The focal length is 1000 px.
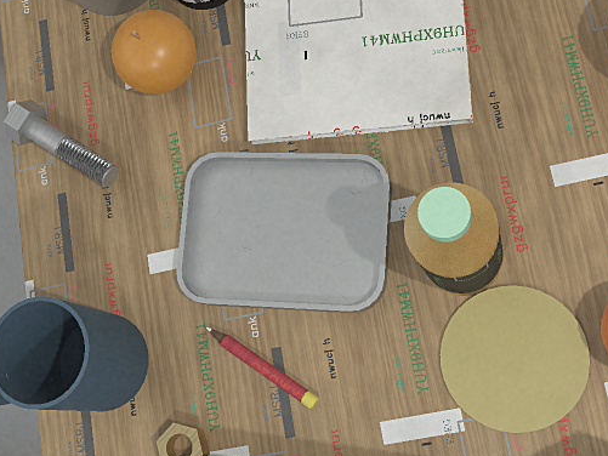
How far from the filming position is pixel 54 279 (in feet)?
2.596

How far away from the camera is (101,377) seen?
683 millimetres

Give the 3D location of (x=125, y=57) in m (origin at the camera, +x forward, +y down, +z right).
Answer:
(0.751, -0.130, -0.136)

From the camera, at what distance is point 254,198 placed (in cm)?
76.4

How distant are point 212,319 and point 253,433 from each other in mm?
90

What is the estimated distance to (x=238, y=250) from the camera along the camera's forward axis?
759 mm

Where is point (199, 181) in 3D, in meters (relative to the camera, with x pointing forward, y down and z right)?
(0.776, -0.037, -0.082)

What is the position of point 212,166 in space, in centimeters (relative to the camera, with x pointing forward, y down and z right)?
(77.6, -4.8, -7.1)

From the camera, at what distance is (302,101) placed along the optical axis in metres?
0.761

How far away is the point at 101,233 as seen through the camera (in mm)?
790

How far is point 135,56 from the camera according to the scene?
747 mm

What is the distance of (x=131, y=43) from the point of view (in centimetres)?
74.8

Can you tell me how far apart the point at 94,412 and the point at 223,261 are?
15.3 cm

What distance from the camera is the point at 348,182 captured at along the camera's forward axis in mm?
750
